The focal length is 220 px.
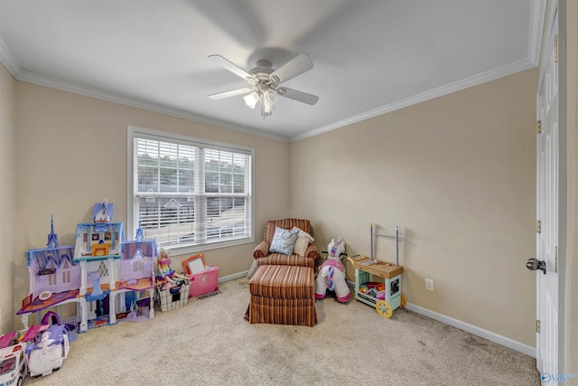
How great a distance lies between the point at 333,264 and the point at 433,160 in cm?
170

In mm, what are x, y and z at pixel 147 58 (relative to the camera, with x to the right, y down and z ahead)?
(-1197, -1140, 1831)

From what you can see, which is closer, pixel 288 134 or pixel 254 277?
pixel 254 277

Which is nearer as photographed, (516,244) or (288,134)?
(516,244)

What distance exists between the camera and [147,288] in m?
2.36

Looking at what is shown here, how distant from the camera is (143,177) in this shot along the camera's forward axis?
2760 mm

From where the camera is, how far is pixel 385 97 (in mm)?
2527

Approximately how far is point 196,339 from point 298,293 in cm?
104

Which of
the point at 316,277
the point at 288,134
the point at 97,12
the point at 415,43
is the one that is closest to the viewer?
the point at 97,12

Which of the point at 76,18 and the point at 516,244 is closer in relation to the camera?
the point at 76,18

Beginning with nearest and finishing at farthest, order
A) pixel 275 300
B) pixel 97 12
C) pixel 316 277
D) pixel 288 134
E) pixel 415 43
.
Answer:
pixel 97 12, pixel 415 43, pixel 275 300, pixel 316 277, pixel 288 134

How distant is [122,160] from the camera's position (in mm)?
2582

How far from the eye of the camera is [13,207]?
2.00 metres

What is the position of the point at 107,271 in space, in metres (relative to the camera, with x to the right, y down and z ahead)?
(-2.00, 0.86, 2.37)

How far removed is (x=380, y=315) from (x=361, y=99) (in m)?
2.49

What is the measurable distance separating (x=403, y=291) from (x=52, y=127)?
4.20 meters

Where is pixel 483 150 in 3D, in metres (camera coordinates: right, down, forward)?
(1.85, -0.40, 2.05)

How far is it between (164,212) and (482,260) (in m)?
3.65

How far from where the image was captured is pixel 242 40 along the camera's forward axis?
1.61 metres

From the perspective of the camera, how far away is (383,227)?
9.19 ft

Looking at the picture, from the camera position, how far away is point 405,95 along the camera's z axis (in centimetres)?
248

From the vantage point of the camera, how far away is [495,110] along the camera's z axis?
1.99m

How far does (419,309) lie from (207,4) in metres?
3.36
